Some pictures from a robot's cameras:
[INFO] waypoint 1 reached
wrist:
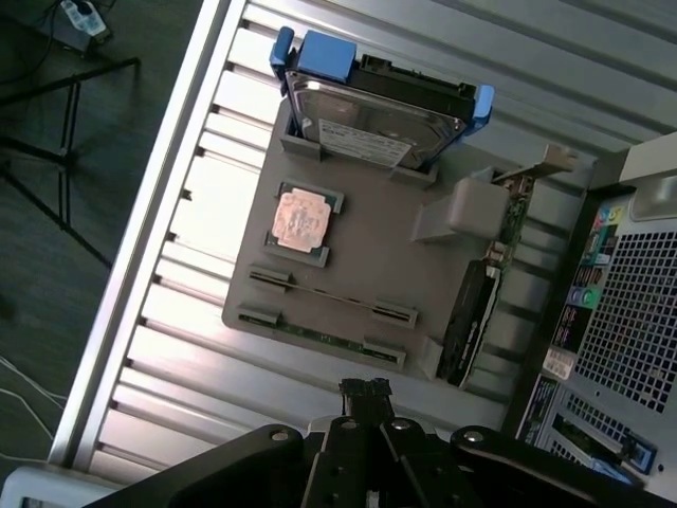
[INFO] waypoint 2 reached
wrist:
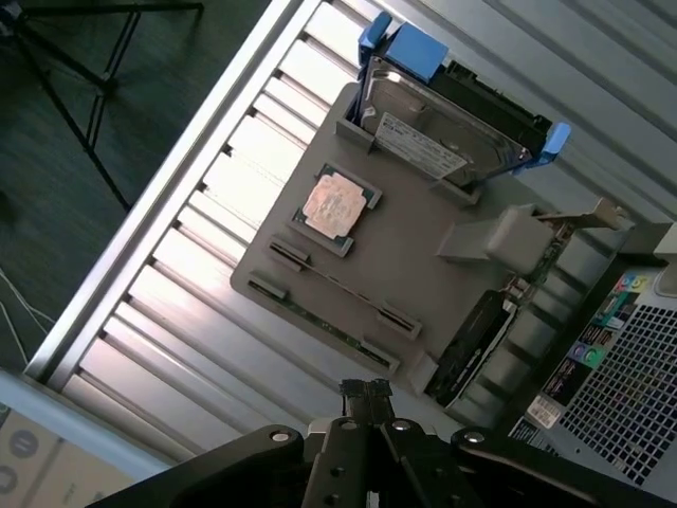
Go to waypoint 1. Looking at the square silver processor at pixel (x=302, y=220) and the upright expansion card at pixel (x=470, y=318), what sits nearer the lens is the upright expansion card.
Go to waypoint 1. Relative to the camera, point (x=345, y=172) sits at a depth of 14 inches.
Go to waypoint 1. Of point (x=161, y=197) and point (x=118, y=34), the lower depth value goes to point (x=161, y=197).
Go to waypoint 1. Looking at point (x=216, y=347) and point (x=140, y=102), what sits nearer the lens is point (x=216, y=347).
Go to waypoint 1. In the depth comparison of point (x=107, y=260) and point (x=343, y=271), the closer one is point (x=343, y=271).
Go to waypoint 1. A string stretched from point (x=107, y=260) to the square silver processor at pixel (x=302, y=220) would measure 40 inches.
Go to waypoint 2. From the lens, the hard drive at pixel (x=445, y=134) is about 10 inches away.
